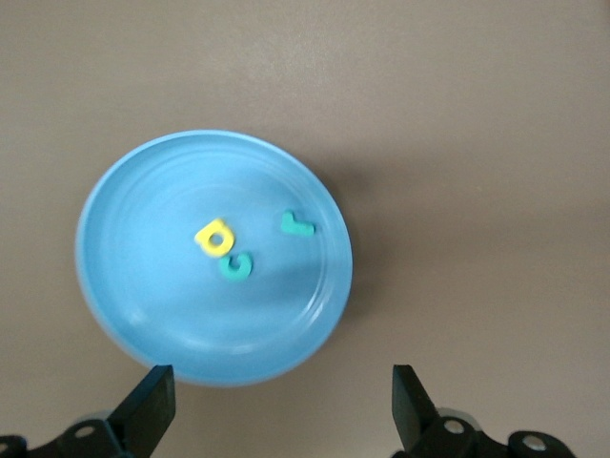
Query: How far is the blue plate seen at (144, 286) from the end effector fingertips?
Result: 17.1 cm
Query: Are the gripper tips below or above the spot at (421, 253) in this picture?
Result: below
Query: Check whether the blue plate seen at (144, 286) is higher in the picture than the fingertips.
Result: yes
